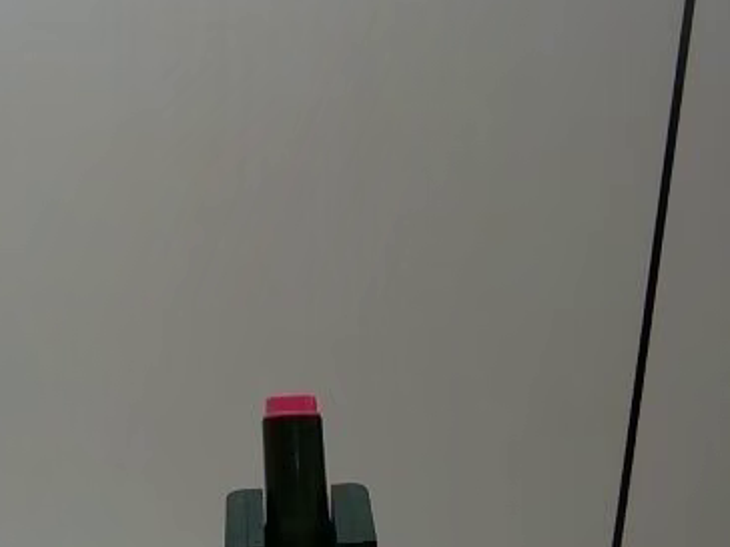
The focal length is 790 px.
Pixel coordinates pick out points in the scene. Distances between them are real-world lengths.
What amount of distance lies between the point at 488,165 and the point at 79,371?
0.681ft

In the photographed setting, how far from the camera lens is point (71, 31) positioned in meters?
0.338

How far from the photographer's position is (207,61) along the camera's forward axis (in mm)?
338

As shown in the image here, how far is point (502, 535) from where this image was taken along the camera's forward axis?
360mm

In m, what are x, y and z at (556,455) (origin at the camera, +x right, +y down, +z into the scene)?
(0.083, 0.080, 0.355)

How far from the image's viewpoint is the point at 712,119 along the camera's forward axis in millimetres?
334

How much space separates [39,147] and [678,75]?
275mm

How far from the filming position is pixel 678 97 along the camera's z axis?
0.334 m

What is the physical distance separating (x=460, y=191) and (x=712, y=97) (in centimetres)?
10.6

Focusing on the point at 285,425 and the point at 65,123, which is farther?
the point at 65,123

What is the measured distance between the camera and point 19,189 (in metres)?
0.349

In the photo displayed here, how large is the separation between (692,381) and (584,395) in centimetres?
4.4

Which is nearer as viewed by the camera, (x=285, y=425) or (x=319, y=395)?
(x=285, y=425)

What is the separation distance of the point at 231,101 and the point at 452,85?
94 mm

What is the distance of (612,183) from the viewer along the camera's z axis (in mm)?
339

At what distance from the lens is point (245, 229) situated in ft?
1.139

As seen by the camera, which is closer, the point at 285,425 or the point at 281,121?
the point at 285,425

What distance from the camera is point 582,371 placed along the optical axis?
1.146 feet

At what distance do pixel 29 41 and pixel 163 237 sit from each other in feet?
0.351

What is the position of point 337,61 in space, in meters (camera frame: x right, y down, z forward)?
(-0.012, -0.090, 0.337)

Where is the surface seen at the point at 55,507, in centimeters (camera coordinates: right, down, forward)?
(-15.0, 11.4, 36.8)
